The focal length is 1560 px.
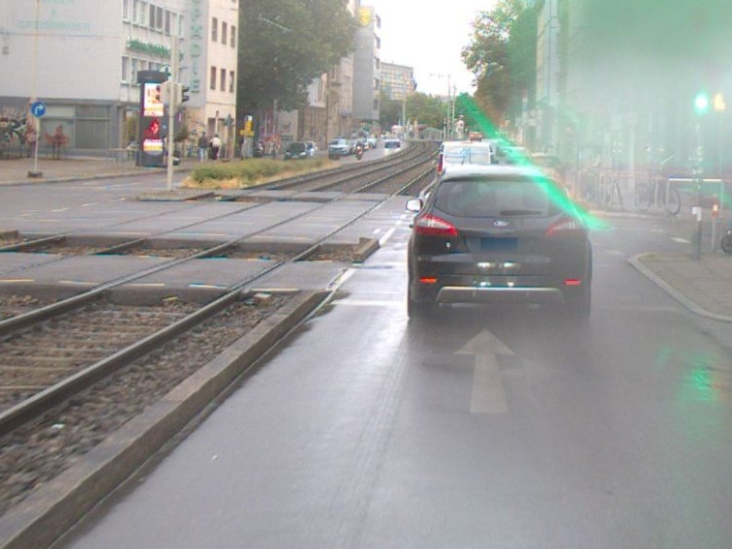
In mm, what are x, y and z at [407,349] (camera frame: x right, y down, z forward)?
(344, 584, 12925)

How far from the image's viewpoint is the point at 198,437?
912 cm

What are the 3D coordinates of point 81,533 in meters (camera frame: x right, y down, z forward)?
(-1.16, 1.01, 6.68)

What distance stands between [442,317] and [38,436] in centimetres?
626

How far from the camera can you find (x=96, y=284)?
18541 millimetres

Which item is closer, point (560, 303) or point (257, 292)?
point (560, 303)

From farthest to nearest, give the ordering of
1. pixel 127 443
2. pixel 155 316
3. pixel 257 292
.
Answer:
pixel 257 292 → pixel 155 316 → pixel 127 443

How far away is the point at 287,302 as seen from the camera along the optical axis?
16.7 m

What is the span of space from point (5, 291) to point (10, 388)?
6.83 metres

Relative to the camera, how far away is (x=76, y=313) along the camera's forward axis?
1656cm

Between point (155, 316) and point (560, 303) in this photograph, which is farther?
point (155, 316)

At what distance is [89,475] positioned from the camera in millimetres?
7119

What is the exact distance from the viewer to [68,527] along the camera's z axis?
6.65 meters

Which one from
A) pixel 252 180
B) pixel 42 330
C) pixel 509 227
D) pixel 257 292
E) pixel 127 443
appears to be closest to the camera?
pixel 127 443

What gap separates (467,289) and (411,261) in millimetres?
593

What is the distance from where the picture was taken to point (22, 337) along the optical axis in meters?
14.7

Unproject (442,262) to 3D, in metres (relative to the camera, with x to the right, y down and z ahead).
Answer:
(0.70, -0.10, 14.29)

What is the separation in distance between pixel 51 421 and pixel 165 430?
1.73m

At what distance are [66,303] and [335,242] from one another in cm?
1158

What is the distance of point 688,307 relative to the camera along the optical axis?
17.0m

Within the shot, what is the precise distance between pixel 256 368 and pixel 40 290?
7.22m

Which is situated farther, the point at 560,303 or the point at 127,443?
the point at 560,303

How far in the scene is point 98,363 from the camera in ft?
43.9
